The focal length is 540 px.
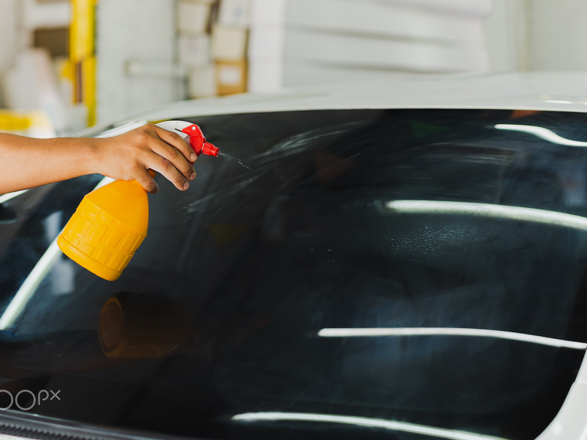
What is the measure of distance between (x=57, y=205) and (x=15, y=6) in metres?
3.56

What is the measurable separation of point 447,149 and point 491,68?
11.5ft

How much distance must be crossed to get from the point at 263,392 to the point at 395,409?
142 mm

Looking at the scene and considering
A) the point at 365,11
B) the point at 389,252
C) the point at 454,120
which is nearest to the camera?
the point at 389,252

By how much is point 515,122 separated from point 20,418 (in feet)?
2.55

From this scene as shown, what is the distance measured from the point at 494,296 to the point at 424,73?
3.06 metres

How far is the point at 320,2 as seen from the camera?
2.97 m

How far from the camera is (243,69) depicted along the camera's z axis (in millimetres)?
3070

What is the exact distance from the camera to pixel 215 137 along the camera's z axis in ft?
3.35

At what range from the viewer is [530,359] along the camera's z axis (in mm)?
547

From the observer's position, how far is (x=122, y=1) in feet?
10.2

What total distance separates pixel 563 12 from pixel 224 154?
4.53 metres

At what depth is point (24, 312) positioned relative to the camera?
0.77 metres

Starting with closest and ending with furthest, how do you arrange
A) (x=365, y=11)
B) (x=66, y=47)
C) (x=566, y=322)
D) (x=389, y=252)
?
(x=566, y=322) → (x=389, y=252) → (x=365, y=11) → (x=66, y=47)

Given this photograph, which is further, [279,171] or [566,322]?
[279,171]

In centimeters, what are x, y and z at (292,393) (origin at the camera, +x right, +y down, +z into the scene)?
(0, 19, 57)

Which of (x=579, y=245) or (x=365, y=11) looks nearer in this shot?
(x=579, y=245)

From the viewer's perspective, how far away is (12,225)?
0.97m

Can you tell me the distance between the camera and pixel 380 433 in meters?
0.51

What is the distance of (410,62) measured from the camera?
3.30 metres

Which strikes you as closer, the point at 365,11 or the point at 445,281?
the point at 445,281

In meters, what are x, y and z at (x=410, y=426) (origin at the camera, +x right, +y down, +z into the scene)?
(0.11, 0.20, 0.51)

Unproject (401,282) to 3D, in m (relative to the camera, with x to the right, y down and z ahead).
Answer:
(0.14, 0.08, 0.68)
